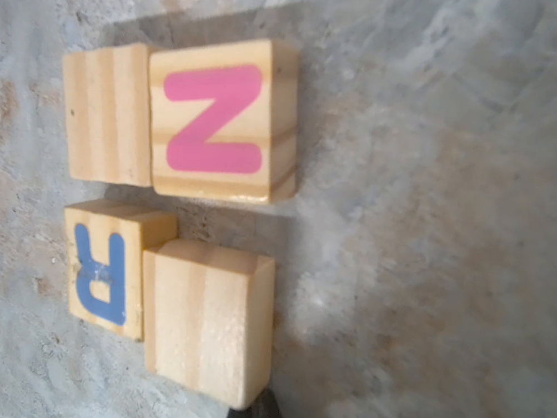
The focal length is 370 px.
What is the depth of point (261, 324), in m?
0.086
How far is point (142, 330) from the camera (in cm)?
9.5
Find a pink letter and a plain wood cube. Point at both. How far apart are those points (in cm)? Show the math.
Pink letter: at (229, 85), depth ≈ 7.4 cm
Plain wood cube: at (210, 287), depth ≈ 8.2 cm
Gap across the image ≈ 3.9 cm
Depth gap = 8.2 - 7.4 = 0.8 cm
Total distance = √(gap across the image² + depth gap²) = √(3.9² + 0.8²) = 4.0 cm
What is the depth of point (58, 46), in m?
0.117
